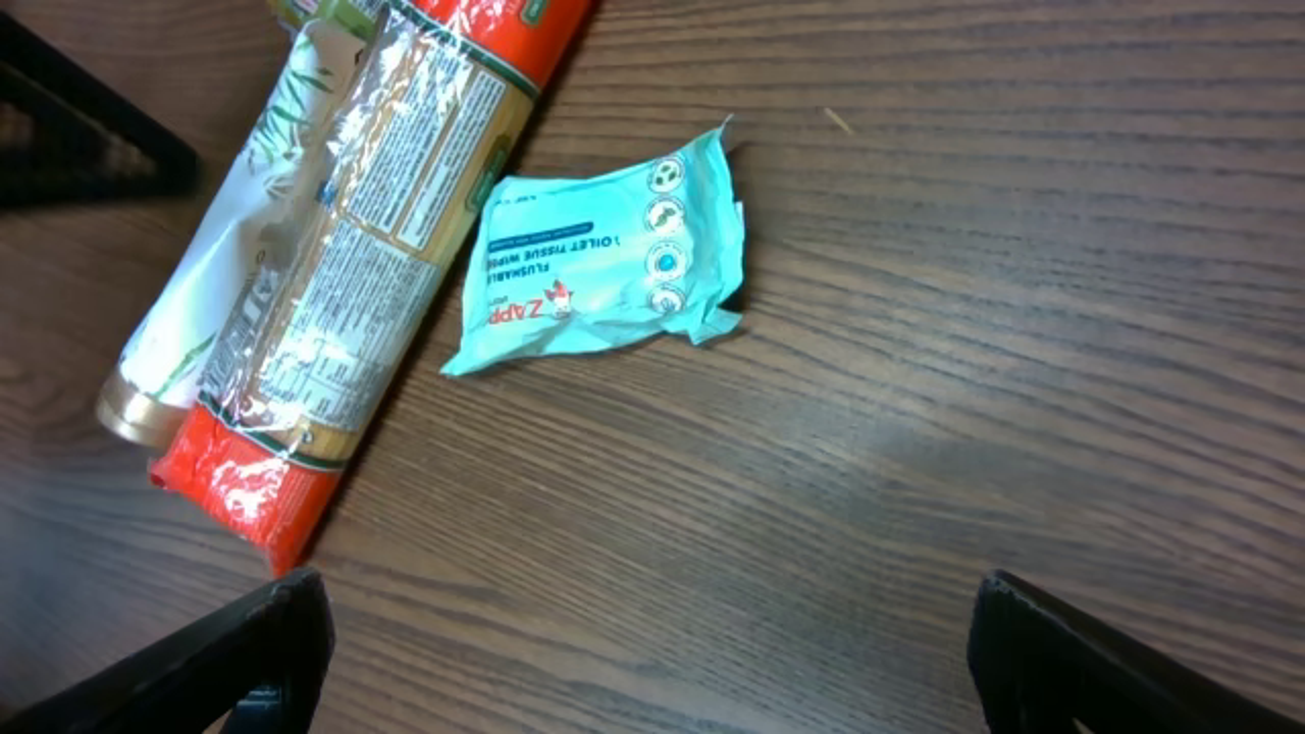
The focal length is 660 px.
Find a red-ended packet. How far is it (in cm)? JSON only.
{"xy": [463, 54], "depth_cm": 25.3}
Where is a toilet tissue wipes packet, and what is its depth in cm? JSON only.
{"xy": [608, 251], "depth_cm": 22.8}
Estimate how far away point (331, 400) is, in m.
0.274
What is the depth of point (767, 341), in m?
0.241
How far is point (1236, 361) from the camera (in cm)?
19.0
